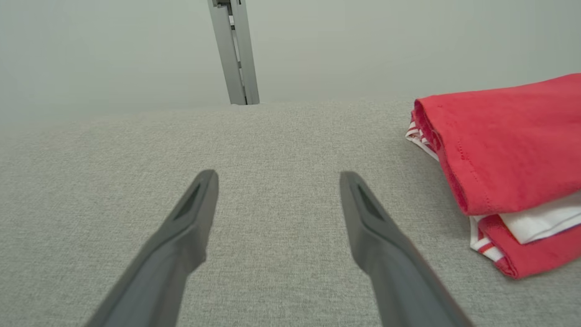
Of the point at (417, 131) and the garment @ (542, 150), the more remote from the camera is the point at (417, 131).
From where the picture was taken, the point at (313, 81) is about 73cm away.
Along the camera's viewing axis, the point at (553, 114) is 23cm out.
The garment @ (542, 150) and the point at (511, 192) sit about 4cm from each other.
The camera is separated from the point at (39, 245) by 24cm.
